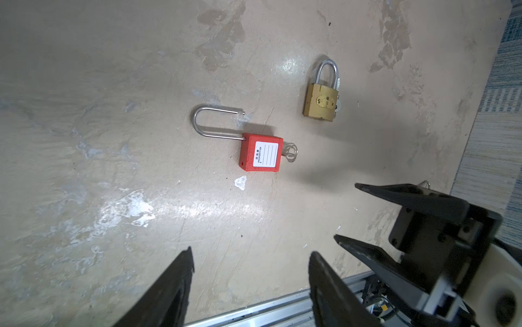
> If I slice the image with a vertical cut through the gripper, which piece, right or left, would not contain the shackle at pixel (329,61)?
Left
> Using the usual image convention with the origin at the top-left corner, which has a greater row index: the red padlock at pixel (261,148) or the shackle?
The red padlock
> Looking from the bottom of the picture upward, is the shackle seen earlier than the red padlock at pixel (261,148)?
No
